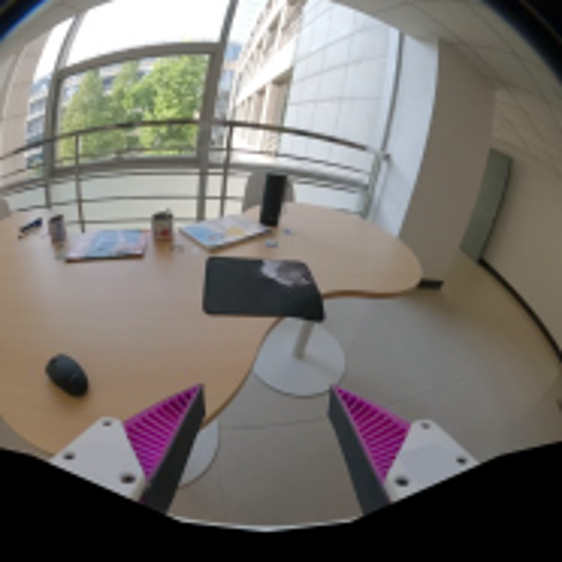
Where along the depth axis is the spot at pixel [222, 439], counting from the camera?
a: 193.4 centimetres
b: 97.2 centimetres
b: 97.2 centimetres
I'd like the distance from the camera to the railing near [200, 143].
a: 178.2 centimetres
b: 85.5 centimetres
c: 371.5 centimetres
a: 178.2 centimetres
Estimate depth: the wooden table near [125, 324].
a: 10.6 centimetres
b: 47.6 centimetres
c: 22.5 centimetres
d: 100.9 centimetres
b: 47.6 centimetres
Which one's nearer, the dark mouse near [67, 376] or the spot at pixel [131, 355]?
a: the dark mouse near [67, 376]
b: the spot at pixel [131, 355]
a: the dark mouse near [67, 376]
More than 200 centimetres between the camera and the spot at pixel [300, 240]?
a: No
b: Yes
a: No
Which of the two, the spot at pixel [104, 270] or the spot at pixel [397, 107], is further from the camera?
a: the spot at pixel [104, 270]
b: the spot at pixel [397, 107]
b: the spot at pixel [397, 107]
